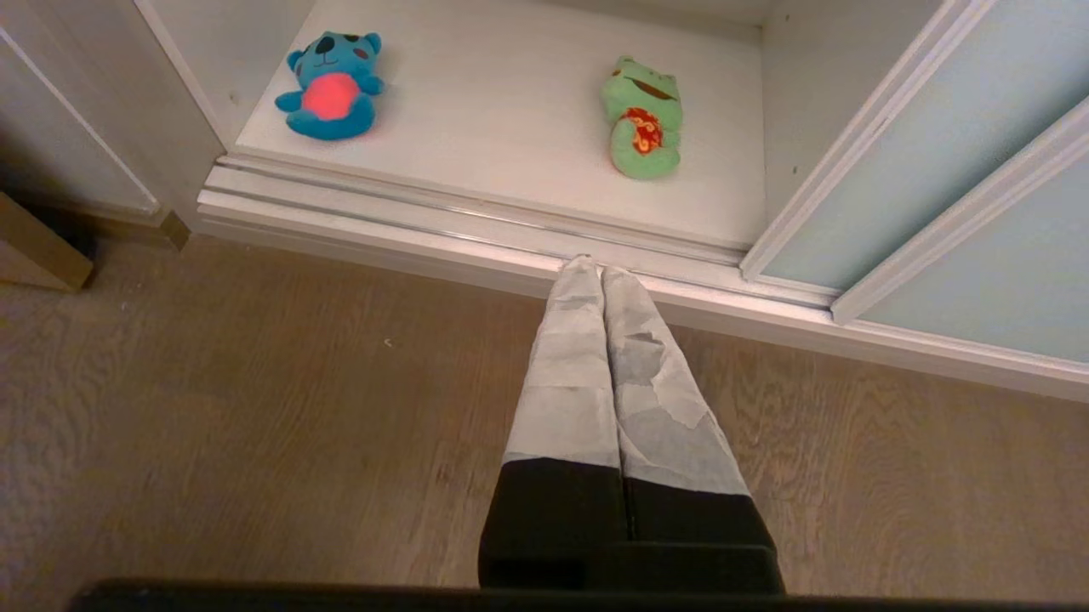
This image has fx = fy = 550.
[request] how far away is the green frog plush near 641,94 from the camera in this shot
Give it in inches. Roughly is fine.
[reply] 30
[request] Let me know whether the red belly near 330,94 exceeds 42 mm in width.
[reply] Yep
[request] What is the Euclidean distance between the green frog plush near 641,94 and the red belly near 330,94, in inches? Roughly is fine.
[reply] 17
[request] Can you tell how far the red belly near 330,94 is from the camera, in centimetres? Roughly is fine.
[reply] 73
